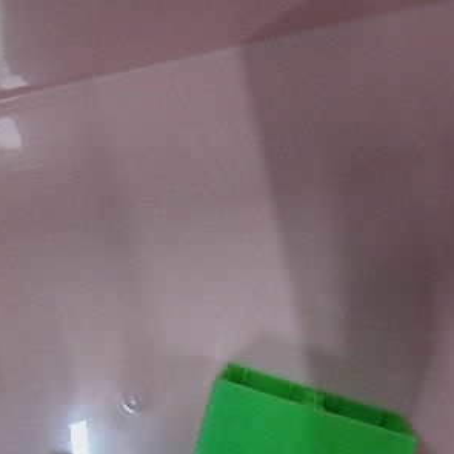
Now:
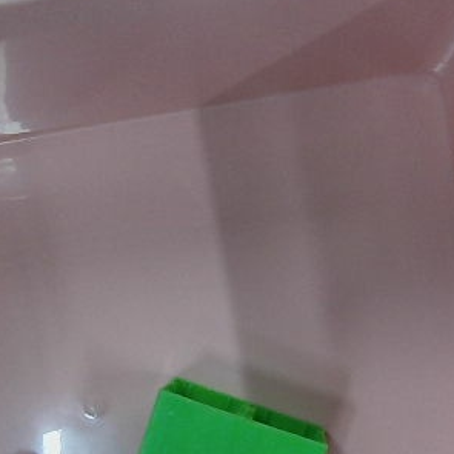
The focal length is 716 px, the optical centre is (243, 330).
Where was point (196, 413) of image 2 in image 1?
[259, 405]
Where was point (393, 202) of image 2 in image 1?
out of view
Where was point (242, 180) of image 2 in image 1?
[298, 130]
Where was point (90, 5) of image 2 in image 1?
out of view
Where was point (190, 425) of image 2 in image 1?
[252, 419]
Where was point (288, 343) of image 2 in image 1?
[358, 319]
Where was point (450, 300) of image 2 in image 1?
out of view
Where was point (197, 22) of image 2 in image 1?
out of view
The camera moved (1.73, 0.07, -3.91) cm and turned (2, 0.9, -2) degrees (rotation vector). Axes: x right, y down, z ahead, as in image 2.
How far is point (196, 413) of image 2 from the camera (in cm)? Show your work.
Match in image 1: (259, 405)
Lens distortion: small
Corrected for the turn = (259, 405) rotated by (-2, -0.9, 2) degrees = (245, 431)
Shift in x = 245 − 196 = 49 px
Pixels from centre = 245 − 243 = 2 px
Depth = (focal length × move right − pixels from centre × move ahead) ÷ shift = (716 × 1.73 − 2 × (-3.91)) ÷ 49 = (1238.68 − (-7.82)) ÷ 49 = 1246.5 ÷ 49 = 25.4 cm
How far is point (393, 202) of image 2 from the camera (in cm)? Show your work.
Match in image 1: out of view, so can't triangulate
Depth ≈ 27.9 cm
